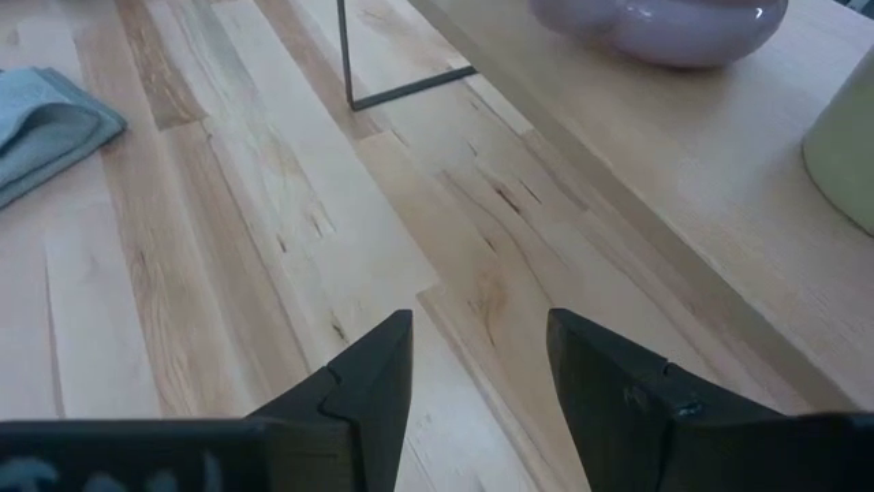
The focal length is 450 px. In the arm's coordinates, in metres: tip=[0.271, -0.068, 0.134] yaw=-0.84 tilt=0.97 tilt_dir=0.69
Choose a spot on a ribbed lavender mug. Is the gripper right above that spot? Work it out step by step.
Ribbed lavender mug: pixel (675, 33)
Spot straight below the gripper: (437, 449)
Error right in the picture ≈ 0.079 m
Error up in the picture ≈ 0.117 m
Picture right, in the arm's axes = (cos(yaw), sin(yaw)) = (cos(-0.84), sin(-0.84)) = (0.667, -0.745)
Picture up, in the arm's axes = (-sin(yaw), cos(yaw)) = (0.745, 0.667)
Move = error right × picture right + error up × picture up = 0.079 × (0.667, -0.745) + 0.117 × (0.745, 0.667) = (0.140, 0.019) m
Goal = tip + move = (0.271, -0.068) + (0.140, 0.019) = (0.411, -0.049) m
Distance to move = √(0.140² + 0.019²) = 0.141 m
Lined up (within 0.02 m)? 0.141 ≥ 0.02, so no
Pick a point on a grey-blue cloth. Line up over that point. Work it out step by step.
Grey-blue cloth: pixel (59, 123)
Spot straight below the gripper: (437, 449)
Error right in the picture ≈ -0.283 m
Error up in the picture ≈ 0.211 m
Picture right, in the arm's axes = (cos(yaw), sin(yaw)) = (cos(-0.84), sin(-0.84)) = (0.667, -0.745)
Picture up, in the arm's axes = (-sin(yaw), cos(yaw)) = (0.745, 0.667)
Move = error right × picture right + error up × picture up = -0.283 × (0.667, -0.745) + 0.211 × (0.745, 0.667) = (-0.032, 0.352) m
Goal = tip + move = (0.271, -0.068) + (-0.032, 0.352) = (0.239, 0.284) m
Distance to move = √((-0.032)² + 0.352²) = 0.353 m
Lined up to begin with (within 0.02 m)? 0.353 ≥ 0.02, so no
